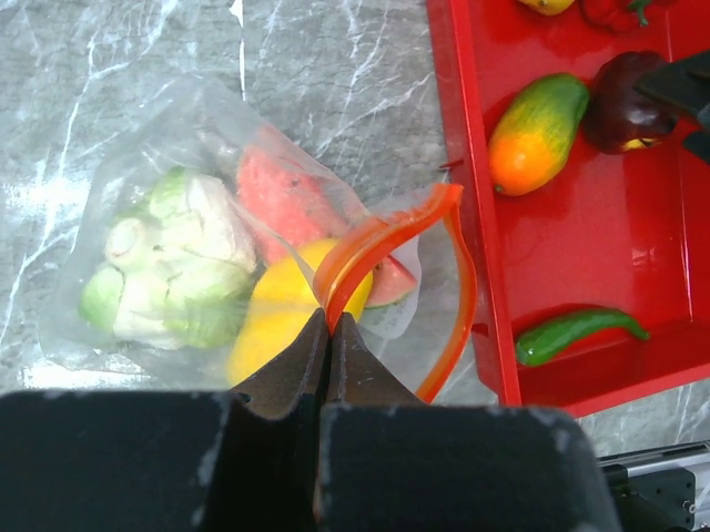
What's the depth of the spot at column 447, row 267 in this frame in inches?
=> Roughly 15.5 inches.
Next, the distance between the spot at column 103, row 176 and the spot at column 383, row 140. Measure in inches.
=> Roughly 8.8 inches.
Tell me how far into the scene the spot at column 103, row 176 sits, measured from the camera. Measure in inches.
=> Roughly 12.8 inches.
